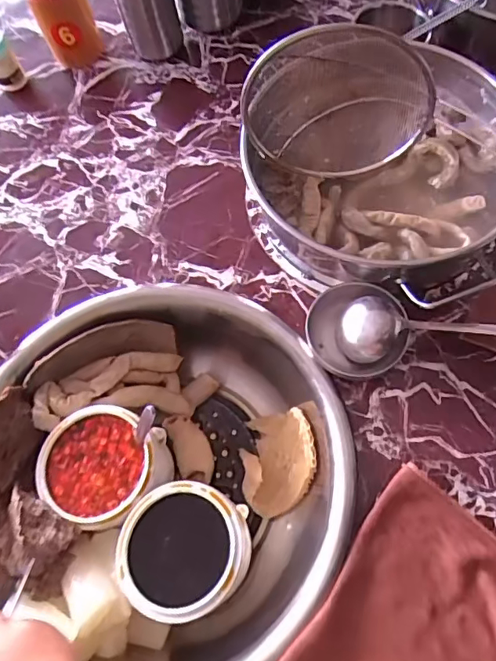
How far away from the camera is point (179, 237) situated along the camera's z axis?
695mm

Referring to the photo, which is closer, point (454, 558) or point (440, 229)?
point (454, 558)

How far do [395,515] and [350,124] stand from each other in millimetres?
437

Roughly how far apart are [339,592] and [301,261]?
374mm

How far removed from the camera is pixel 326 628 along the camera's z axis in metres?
0.514

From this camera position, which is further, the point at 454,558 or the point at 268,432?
the point at 268,432

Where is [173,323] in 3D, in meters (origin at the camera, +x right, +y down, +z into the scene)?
(-0.099, -0.010, 0.699)

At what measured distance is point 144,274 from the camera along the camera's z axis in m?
0.681

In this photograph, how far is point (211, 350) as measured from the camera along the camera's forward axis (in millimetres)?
714

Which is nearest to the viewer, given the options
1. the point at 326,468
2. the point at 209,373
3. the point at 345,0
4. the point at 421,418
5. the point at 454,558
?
the point at 454,558

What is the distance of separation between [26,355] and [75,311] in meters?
0.078

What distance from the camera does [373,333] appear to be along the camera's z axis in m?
0.580

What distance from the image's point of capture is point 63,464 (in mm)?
591

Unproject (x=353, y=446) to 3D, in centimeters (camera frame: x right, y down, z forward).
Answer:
(11.9, 12.9, 58.2)

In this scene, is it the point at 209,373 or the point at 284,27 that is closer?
the point at 209,373

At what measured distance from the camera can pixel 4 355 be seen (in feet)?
2.166

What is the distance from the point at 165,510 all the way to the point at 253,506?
143 millimetres

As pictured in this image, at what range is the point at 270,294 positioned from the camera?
25.99 inches

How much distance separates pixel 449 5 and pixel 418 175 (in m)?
0.293

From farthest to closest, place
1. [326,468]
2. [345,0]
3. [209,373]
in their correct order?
[345,0] → [209,373] → [326,468]

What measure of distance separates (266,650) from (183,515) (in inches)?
5.76

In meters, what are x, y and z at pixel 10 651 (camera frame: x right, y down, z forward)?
(-0.169, 0.228, 0.404)

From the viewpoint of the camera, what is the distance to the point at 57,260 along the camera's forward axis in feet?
2.305
